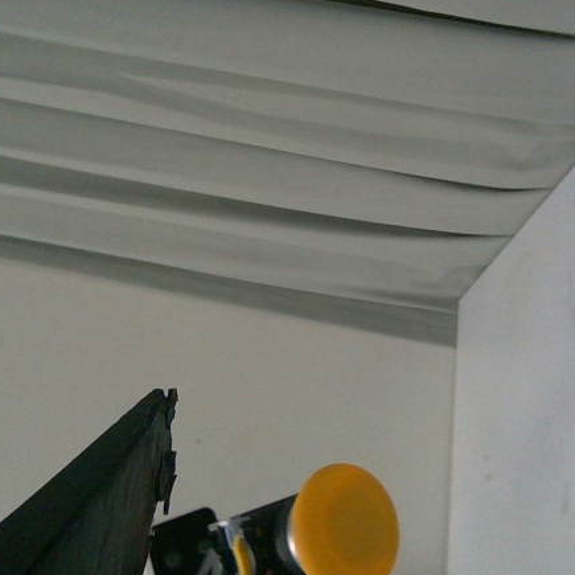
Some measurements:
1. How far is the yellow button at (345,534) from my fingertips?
I'd put it at 9 centimetres.
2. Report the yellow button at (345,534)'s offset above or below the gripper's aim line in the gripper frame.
Move the gripper 9 centimetres down.
